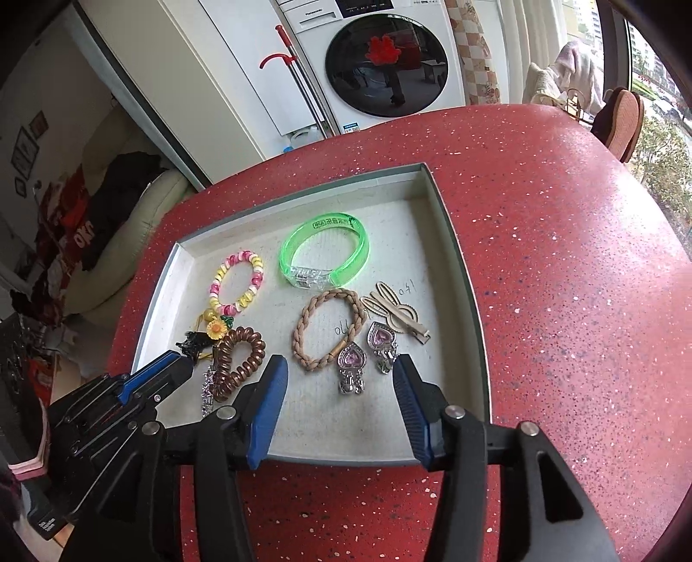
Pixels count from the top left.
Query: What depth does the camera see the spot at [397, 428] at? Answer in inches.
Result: Roughly 5.4 inches
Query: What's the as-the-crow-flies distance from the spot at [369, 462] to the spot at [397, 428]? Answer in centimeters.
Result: Roughly 3.6 centimeters
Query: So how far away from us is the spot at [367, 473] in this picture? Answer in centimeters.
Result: Roughly 13.0 centimeters
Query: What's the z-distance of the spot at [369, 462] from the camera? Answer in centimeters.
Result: Roughly 10.5 centimeters
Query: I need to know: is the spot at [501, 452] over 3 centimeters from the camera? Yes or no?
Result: Yes
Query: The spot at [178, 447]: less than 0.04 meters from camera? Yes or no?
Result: No
